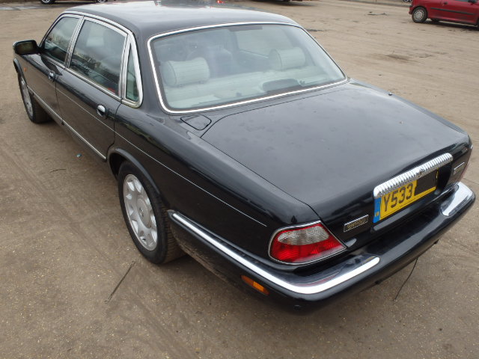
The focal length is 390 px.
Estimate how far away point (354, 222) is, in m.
1.540
